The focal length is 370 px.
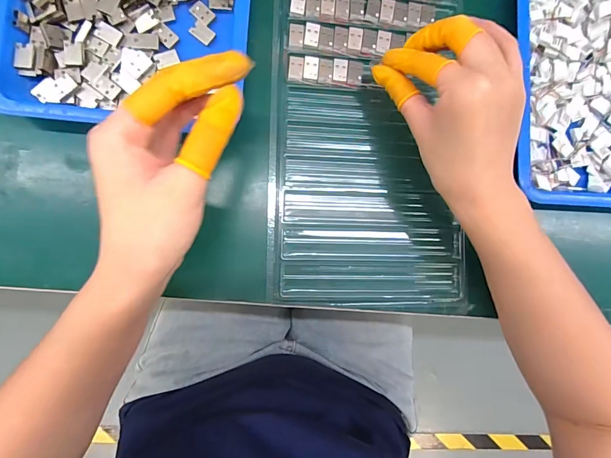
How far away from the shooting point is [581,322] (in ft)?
0.836

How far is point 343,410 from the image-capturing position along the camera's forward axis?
0.372 metres

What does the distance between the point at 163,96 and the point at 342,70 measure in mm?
163

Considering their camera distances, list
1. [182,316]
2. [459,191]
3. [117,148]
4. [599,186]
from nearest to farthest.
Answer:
1. [117,148]
2. [459,191]
3. [599,186]
4. [182,316]

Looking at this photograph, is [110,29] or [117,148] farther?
[110,29]

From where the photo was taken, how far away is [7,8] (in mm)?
262

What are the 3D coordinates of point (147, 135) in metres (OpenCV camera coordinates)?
(-0.081, -0.049, 0.194)

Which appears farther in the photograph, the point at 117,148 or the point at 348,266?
the point at 348,266

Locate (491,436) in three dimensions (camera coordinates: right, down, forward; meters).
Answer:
(0.549, 0.608, 1.072)

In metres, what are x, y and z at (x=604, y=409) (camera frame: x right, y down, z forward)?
(0.216, 0.130, 0.259)

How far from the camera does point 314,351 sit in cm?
46.5

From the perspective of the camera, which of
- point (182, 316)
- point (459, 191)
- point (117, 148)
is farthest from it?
point (182, 316)

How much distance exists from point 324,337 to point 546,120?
0.343m

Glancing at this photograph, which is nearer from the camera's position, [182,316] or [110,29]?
[110,29]

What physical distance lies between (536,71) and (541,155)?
0.073m

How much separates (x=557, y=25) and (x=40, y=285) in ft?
1.537

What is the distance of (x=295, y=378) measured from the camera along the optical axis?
16.84 inches

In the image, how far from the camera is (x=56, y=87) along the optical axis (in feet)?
0.878

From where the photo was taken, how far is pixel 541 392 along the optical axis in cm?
29.3

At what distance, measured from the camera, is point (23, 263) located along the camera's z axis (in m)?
0.275

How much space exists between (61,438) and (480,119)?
349 mm

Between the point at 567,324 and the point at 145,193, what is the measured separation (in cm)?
29.1

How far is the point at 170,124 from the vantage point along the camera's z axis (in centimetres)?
19.9
